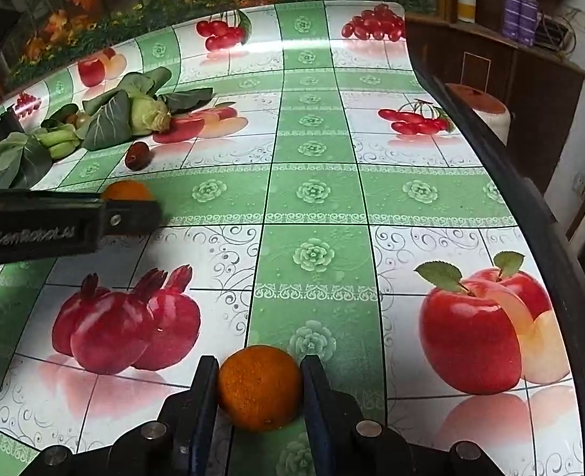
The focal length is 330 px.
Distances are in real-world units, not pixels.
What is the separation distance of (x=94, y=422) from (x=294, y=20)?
44.1cm

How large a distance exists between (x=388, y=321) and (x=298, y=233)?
69 mm

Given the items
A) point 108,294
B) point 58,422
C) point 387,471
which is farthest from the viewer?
point 108,294

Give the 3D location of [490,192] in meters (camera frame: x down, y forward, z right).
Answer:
(-0.035, 0.196, 0.135)

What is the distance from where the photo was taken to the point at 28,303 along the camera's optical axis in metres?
0.156

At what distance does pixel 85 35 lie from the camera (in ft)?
3.008

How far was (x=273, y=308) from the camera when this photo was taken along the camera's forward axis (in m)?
0.148

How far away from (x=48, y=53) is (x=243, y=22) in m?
1.149

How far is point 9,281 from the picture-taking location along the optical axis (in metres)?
0.170

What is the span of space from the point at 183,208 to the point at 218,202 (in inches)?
0.90

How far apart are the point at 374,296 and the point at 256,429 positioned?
0.081m

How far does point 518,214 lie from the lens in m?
0.179

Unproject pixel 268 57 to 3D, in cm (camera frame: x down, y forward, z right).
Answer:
(-22.9, 37.6, -2.3)

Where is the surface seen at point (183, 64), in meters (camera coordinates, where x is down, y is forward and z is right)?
(-0.240, 0.391, -0.137)

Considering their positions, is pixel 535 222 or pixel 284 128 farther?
pixel 284 128

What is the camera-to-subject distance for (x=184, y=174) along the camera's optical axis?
0.751 ft

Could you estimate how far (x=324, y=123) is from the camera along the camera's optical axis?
0.272 m

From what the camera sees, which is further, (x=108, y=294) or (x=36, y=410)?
(x=108, y=294)

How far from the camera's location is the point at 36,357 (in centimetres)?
13.0

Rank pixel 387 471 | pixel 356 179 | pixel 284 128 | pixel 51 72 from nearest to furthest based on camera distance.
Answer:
pixel 387 471 < pixel 356 179 < pixel 284 128 < pixel 51 72

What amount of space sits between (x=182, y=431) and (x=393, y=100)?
1.069ft

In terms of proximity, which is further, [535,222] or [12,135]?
[12,135]

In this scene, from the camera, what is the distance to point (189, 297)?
6.08 inches
